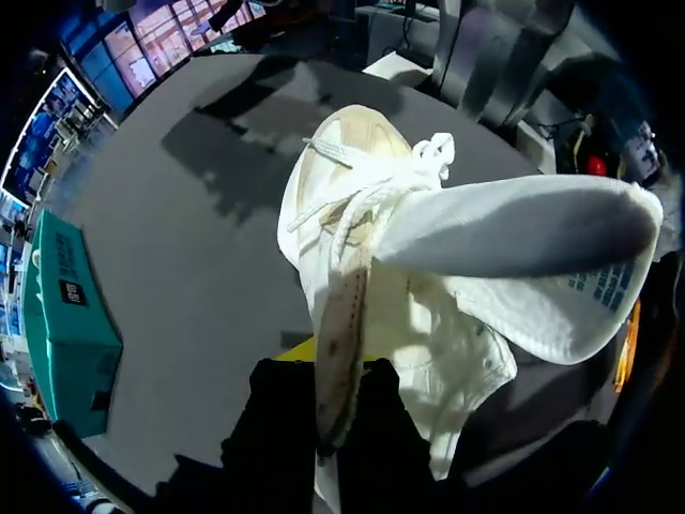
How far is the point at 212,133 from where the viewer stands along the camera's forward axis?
289mm

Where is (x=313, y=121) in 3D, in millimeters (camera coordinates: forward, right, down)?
(277, -31, -189)

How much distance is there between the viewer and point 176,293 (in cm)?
22.4

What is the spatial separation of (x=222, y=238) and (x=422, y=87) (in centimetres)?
81.5

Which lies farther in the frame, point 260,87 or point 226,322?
point 260,87

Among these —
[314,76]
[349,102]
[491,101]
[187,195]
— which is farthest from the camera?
[491,101]

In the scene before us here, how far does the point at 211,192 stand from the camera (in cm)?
25.6

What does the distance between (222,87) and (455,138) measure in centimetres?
45.8

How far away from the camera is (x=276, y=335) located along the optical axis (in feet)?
0.68

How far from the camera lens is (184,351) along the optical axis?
8.09 inches

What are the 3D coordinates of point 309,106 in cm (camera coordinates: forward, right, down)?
(28.7, -3.8, -22.6)

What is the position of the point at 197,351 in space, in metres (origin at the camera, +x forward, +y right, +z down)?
(0.205, -0.156, 0.108)

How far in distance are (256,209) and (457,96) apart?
65.7 centimetres

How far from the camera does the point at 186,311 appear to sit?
21.8cm

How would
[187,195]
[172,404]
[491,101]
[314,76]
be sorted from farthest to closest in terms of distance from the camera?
1. [491,101]
2. [314,76]
3. [187,195]
4. [172,404]

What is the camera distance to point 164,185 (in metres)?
0.27

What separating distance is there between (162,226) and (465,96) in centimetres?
75.2

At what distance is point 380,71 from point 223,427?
1036mm

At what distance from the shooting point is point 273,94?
304 mm

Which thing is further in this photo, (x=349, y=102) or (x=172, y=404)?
(x=349, y=102)

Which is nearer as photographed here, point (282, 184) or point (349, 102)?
point (282, 184)

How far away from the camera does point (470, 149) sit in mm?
255

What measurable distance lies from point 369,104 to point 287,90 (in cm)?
14.6
